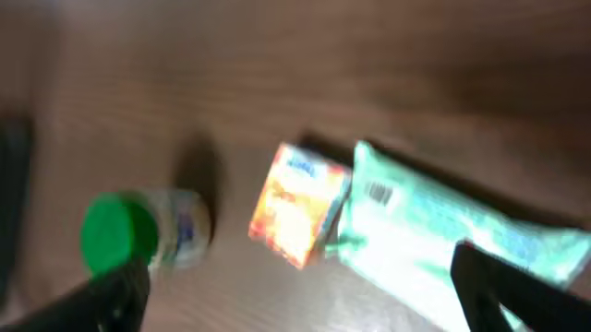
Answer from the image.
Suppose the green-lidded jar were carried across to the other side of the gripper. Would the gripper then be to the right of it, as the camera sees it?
no
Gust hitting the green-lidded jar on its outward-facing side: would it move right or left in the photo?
right
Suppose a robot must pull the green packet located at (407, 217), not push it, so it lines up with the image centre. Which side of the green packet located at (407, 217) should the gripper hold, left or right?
left
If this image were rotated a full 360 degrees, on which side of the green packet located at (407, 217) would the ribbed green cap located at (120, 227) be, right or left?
left
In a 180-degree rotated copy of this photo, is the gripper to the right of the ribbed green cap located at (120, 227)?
no
